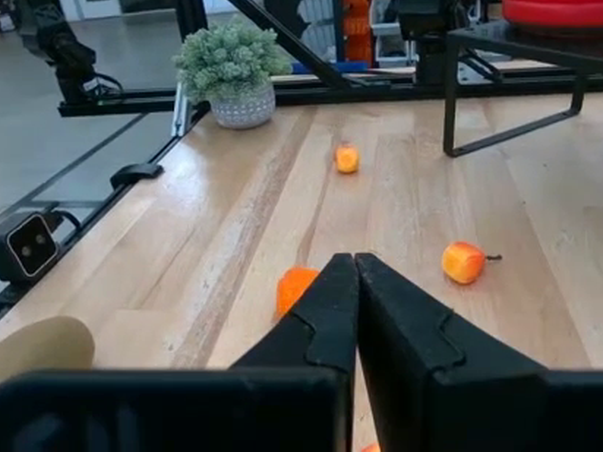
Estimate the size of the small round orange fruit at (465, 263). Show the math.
True span ~ 2.8 cm
Endpoints: (443, 253), (480, 271)
Span in pixels = sqrt((480 - 443)**2 + (271 - 253)**2) = 41 px
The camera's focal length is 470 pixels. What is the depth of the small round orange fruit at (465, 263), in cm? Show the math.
Depth = focal length * true span / span in pixels = 470 * 2.8 / 41 = 32.1 cm
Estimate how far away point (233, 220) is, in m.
0.47
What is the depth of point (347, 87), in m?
0.74
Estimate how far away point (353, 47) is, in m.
2.85
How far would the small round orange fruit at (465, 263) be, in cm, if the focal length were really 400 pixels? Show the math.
Depth = focal length * true span / span in pixels = 400 * 2.8 / 41 = 27.3 cm
